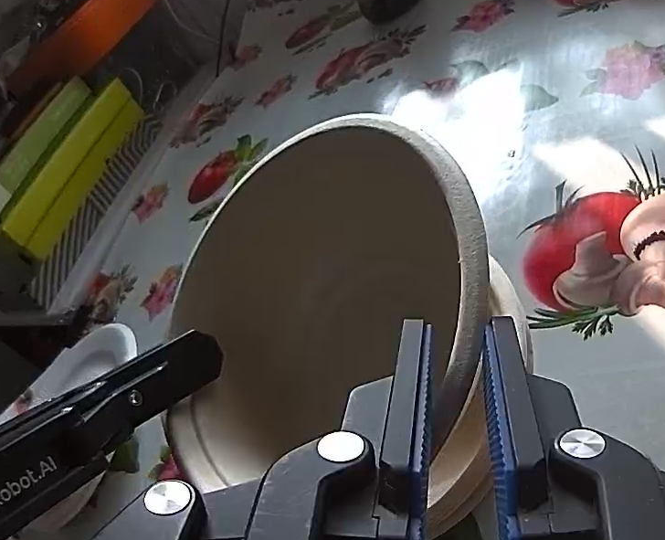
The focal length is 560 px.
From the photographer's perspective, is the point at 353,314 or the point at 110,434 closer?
the point at 110,434

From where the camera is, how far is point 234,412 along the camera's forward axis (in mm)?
194

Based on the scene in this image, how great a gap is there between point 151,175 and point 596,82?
563 millimetres

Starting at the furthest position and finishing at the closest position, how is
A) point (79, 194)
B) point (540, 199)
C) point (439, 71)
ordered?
point (79, 194) > point (439, 71) > point (540, 199)

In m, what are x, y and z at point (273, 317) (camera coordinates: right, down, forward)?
(-0.022, 0.018, 0.211)

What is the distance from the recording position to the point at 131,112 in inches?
29.67

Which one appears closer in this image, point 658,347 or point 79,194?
point 658,347

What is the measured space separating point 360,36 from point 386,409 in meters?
0.52

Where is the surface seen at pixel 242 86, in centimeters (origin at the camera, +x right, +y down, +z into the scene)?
(-11.7, -22.1, 66.5)

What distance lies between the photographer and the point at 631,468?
7.0cm

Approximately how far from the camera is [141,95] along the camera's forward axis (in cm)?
79.5

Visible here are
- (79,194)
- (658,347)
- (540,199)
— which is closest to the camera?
(658,347)

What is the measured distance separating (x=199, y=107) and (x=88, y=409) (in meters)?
0.60

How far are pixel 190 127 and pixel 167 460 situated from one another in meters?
0.46

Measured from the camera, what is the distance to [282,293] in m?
0.21

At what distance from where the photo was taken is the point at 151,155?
2.453ft

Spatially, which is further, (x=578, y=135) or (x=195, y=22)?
(x=195, y=22)

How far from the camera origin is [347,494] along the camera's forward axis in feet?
0.26

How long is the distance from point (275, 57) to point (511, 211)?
48.2cm

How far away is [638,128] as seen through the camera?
0.826 ft

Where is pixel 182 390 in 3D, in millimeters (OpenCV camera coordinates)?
(-51, 41, 181)

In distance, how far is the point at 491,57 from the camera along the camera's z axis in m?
0.37

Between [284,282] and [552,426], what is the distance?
138mm
